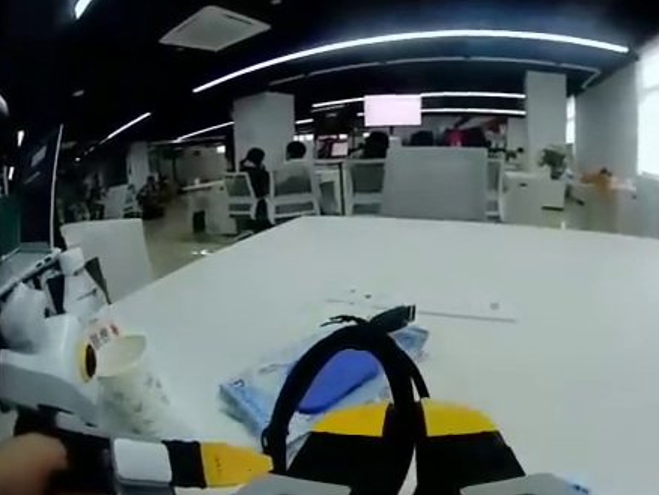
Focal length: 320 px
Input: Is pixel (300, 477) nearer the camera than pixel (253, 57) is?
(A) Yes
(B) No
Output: A
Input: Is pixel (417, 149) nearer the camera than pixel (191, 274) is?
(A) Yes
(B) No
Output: B
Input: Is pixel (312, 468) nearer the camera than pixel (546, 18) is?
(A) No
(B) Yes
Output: B
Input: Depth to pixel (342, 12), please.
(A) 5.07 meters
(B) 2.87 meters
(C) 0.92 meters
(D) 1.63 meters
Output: B
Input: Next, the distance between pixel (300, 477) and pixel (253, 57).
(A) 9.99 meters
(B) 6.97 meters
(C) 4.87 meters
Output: C
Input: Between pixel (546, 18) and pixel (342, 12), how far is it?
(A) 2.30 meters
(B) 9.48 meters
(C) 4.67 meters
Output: A
